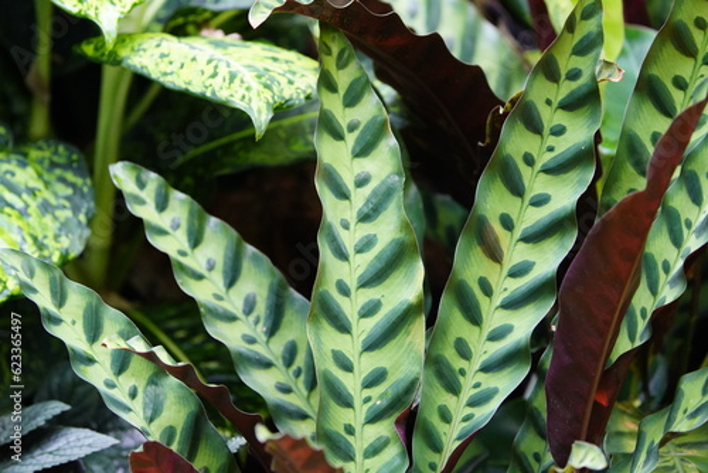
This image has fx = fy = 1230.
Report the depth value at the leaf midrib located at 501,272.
about 717 millimeters

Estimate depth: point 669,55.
about 746 millimeters

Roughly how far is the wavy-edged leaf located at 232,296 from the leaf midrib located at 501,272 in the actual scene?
about 172 millimeters

